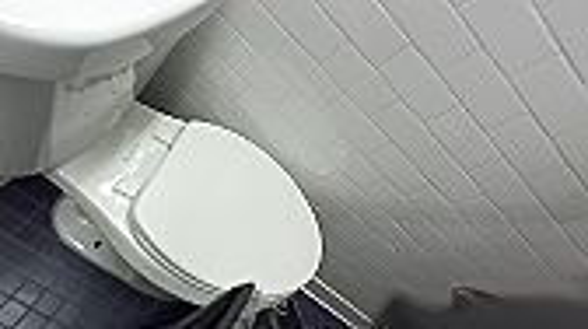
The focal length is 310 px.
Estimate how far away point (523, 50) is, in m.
0.487
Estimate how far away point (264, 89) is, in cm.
69.0
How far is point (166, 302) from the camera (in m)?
0.949
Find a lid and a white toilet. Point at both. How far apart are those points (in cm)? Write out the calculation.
Lid: at (222, 218), depth ≈ 64.8 cm
White toilet: at (183, 211), depth ≈ 60.1 cm
Difference across the image ≈ 6.7 cm
Depth difference = 64.8 - 60.1 = 4.7 cm
Straight-line distance = √(difference across the image² + depth difference²) = √(6.7² + 4.7²) = 8.2 cm
